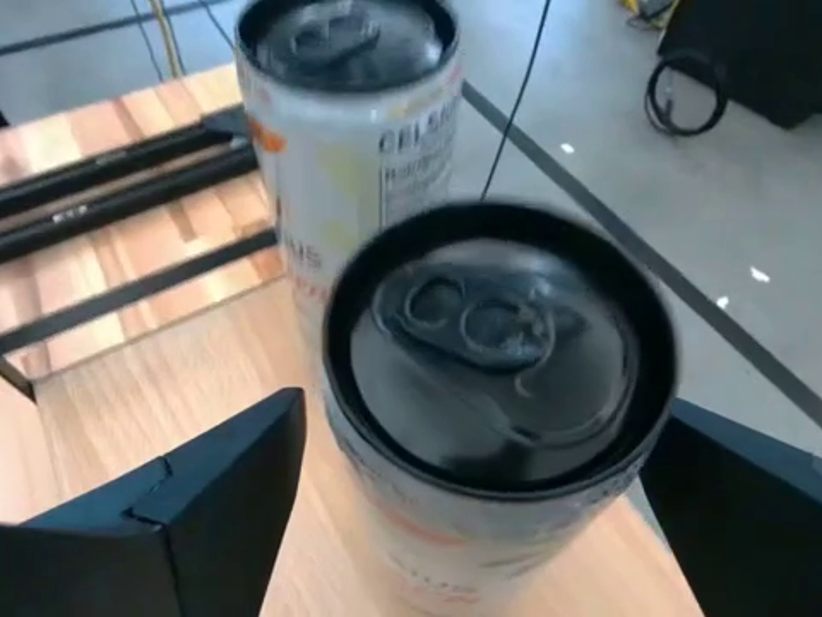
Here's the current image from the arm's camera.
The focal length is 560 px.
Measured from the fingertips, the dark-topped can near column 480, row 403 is 3 centimeters away.
